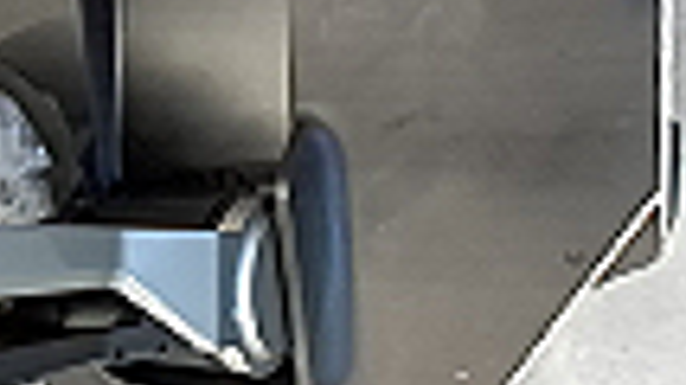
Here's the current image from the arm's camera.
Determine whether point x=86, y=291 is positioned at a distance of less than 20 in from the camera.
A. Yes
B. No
A
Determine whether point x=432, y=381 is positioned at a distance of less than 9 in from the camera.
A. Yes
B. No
B
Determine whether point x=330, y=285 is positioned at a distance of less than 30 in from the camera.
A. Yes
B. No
A
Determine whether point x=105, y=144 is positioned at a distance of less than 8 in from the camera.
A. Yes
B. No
B
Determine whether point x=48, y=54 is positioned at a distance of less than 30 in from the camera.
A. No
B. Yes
B
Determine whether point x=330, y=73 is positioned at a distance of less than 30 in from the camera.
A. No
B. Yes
B
